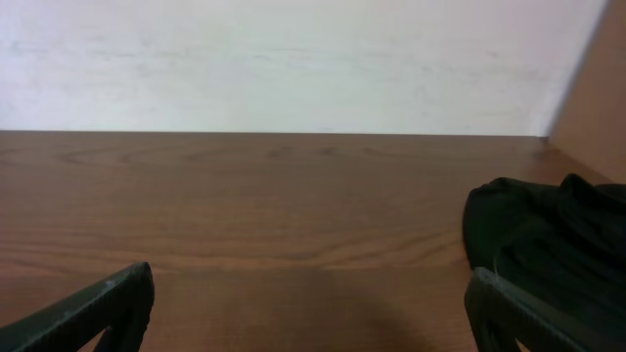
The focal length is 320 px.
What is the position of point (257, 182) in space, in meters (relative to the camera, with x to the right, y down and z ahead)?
(-0.075, 0.012, 0.459)

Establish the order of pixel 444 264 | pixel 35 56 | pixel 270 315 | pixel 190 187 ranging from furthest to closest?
pixel 35 56, pixel 190 187, pixel 444 264, pixel 270 315

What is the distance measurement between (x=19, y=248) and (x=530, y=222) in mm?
579

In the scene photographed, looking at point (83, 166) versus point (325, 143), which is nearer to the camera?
point (83, 166)

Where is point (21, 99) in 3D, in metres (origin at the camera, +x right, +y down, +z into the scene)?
(-0.509, -0.132, 0.554)

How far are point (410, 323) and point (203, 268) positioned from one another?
0.202m

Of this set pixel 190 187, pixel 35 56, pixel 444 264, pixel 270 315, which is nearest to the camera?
pixel 270 315

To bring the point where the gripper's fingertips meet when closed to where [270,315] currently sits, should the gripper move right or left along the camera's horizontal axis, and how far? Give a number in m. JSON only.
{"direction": "left", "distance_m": 0.034}

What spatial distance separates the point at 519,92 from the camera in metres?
0.607

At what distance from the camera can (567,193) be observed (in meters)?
0.417

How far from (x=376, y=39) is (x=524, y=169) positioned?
0.339 metres

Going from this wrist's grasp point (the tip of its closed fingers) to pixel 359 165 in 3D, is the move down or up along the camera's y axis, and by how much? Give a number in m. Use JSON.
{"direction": "up", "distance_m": 0.049}

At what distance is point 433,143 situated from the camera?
614 millimetres

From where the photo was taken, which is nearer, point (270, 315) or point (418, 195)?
point (270, 315)

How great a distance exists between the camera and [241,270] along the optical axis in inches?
12.54

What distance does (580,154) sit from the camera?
581 millimetres

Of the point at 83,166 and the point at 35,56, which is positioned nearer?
the point at 83,166

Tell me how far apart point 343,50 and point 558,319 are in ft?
1.776

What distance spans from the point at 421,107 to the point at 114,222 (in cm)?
53.6

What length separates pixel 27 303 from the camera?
0.896ft

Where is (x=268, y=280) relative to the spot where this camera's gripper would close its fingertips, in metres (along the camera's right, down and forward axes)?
(-0.040, 0.068, 0.215)

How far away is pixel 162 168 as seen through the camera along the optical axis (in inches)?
18.80

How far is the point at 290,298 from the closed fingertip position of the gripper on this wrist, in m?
0.214

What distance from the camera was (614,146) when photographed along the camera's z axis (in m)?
0.525

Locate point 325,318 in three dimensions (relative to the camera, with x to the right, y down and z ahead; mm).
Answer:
(13, 126, 277)

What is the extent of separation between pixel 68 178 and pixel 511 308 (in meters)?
0.535

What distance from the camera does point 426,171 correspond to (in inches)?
20.29
